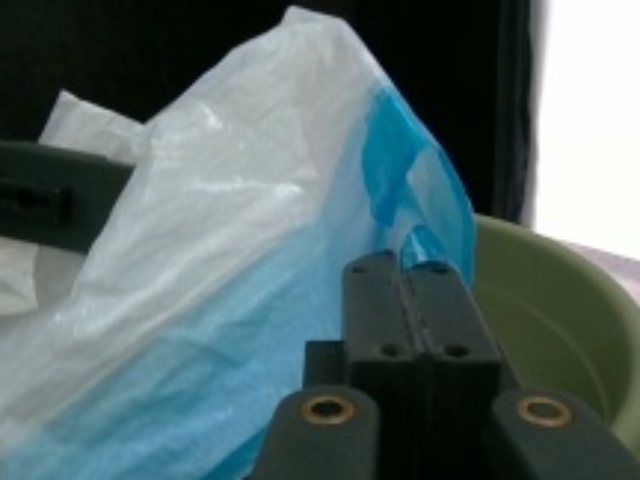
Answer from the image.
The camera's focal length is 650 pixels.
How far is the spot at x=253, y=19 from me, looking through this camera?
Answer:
Maybe 57 in.
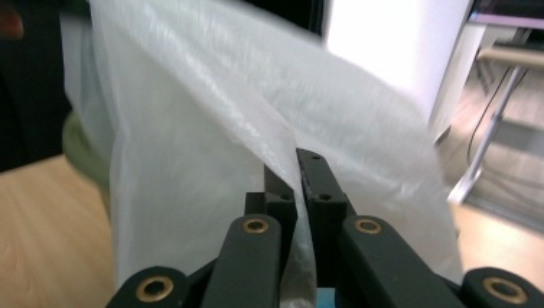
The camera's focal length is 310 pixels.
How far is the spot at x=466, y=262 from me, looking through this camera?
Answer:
Maybe 15 in.
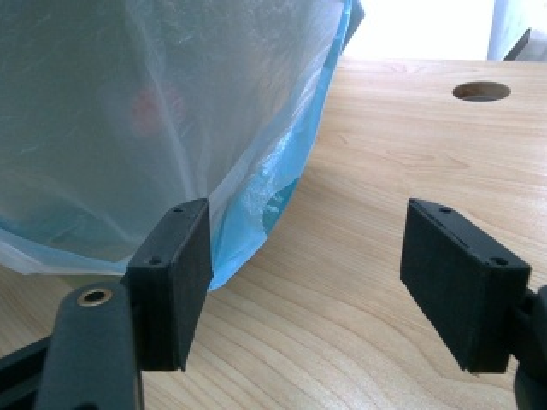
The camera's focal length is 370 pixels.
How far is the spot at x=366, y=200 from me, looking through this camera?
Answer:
Maybe 10 in.
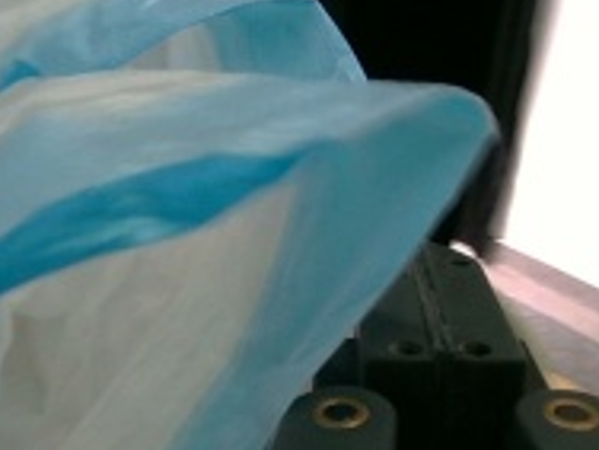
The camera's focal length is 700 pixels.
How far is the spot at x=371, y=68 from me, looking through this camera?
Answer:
Maybe 64 in.
